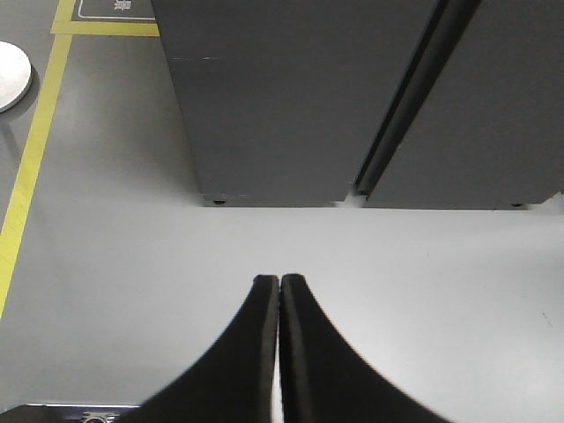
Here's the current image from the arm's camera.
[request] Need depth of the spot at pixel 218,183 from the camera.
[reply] 41.3 inches
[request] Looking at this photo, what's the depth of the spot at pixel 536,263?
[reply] 44.9 inches
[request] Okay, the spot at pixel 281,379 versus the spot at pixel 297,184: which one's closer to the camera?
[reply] the spot at pixel 281,379
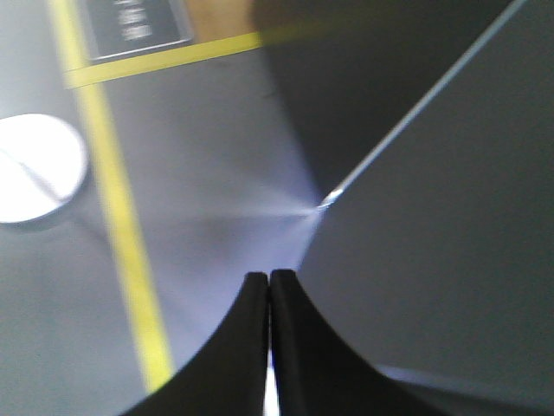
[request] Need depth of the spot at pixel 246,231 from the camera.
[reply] 42.9 inches
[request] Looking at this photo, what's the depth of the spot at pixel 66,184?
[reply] 43.1 inches
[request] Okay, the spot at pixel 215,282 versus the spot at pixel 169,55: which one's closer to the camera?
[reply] the spot at pixel 215,282
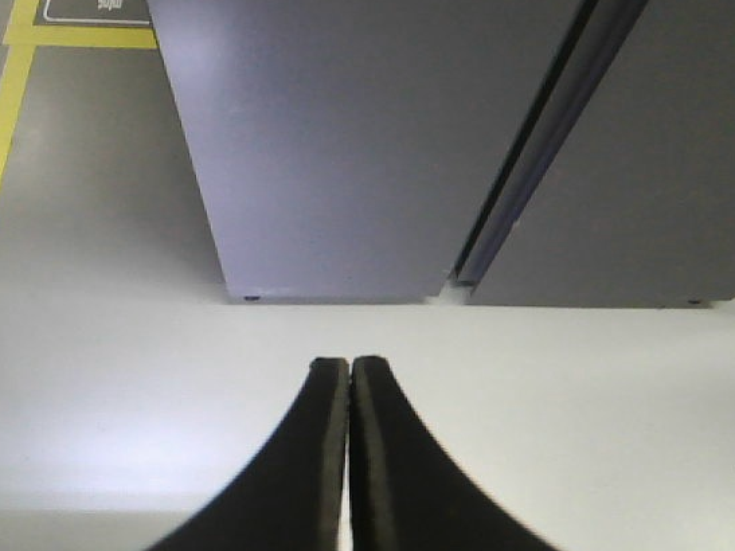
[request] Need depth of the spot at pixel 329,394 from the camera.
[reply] 4.1 inches
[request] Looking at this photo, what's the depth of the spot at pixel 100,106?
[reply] 53.3 inches
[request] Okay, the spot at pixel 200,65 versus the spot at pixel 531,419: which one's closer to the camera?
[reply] the spot at pixel 200,65
